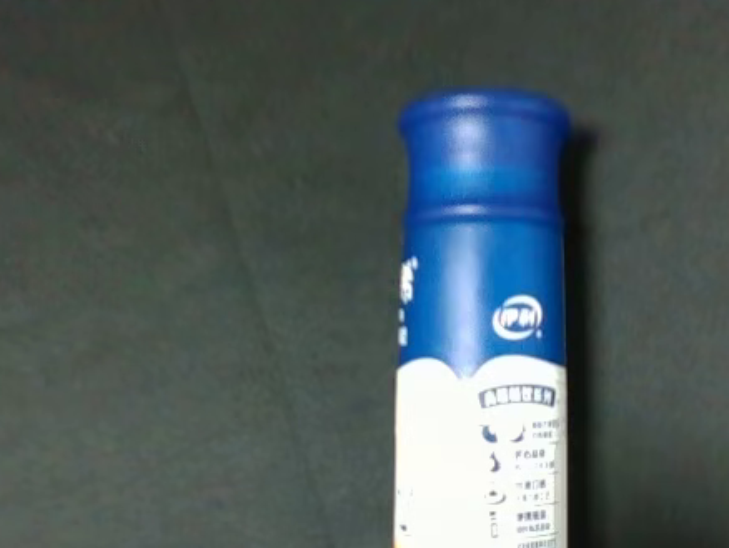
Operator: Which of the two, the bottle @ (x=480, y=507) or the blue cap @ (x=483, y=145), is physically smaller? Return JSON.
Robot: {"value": "blue cap"}
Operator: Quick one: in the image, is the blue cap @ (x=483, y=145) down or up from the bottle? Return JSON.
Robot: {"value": "up"}
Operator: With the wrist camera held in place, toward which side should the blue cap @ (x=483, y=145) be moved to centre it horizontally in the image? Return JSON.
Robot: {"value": "left"}
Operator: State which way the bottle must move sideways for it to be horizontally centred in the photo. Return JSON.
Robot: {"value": "left"}
